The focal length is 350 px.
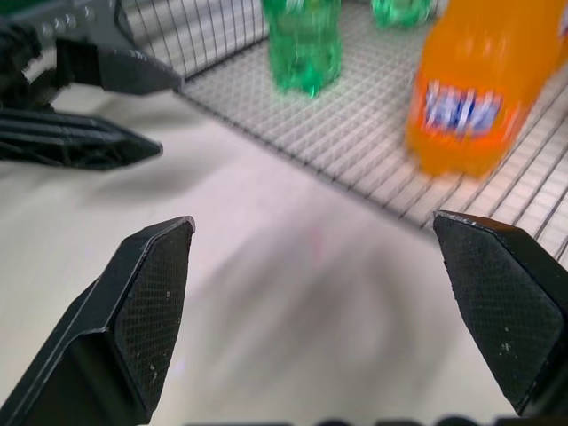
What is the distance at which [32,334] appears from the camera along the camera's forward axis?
17.2 cm

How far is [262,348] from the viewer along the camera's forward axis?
156mm

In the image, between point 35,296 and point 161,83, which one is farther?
point 161,83

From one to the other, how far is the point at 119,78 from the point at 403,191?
0.20 metres

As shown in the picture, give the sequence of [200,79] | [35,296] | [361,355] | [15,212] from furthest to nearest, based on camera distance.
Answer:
1. [200,79]
2. [15,212]
3. [35,296]
4. [361,355]

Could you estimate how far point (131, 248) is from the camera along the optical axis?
0.245 feet

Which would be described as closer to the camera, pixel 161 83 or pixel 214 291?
pixel 214 291

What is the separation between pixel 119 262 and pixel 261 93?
0.26 m

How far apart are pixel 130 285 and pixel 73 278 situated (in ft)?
0.51

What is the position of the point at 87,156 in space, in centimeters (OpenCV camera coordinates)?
(-8.9, -2.6, 16.2)

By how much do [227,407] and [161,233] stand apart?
96 millimetres

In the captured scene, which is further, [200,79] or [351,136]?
[200,79]

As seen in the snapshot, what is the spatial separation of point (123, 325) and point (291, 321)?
0.11 meters

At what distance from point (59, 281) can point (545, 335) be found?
0.21 meters

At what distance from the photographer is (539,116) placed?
0.799 ft

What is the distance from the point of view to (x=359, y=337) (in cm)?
15.5

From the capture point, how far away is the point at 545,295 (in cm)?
6.1

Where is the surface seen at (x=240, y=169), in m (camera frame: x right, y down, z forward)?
(-0.027, -0.029, 0.240)

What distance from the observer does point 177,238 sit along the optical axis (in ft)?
0.29

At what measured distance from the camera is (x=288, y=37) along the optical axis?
25.8 cm

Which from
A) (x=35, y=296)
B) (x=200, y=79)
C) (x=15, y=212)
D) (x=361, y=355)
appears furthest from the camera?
(x=200, y=79)

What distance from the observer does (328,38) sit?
266 mm

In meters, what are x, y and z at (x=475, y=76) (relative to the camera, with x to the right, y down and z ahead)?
(0.096, -0.066, 0.170)
